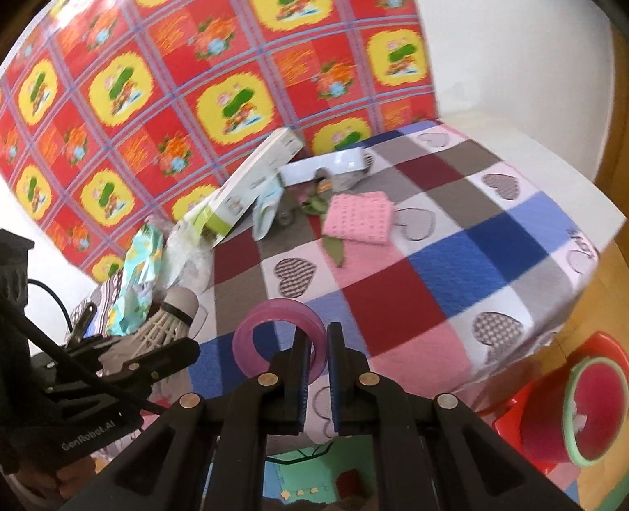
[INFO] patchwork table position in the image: 463,253
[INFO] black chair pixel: Not visible
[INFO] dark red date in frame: Nope
